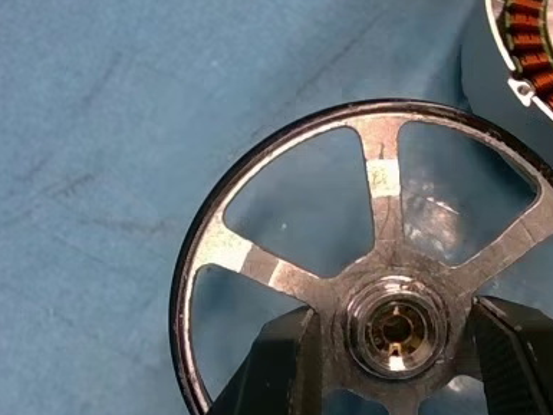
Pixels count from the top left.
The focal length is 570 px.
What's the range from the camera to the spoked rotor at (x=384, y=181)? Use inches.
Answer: about 4.0 in
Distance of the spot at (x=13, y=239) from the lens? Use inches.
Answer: about 5.9 in
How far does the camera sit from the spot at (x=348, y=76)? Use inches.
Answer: about 6.4 in
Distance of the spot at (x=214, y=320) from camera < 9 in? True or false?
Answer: true
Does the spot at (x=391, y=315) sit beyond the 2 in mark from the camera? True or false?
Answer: true
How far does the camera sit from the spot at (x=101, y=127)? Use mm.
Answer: about 160 mm
